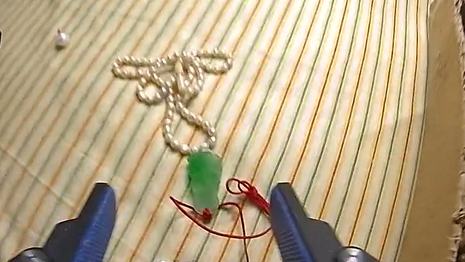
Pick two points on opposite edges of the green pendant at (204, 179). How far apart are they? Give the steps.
Physical size: about 2.9 cm
Edge pixels: (204, 149), (204, 209)
Apparent size = 209 - 149 = 60 px
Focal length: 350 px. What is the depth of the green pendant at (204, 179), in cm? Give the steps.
Distance = focal length * physical size / apparent size = 350 * 2.9 / 60 = 16.9 cm
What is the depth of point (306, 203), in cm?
15.4
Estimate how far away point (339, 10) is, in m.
0.209
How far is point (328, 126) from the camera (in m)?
0.171
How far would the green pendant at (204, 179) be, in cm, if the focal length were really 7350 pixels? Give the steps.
Distance = focal length * physical size / apparent size = 7350 * 2.9 / 60 = 355.2 cm
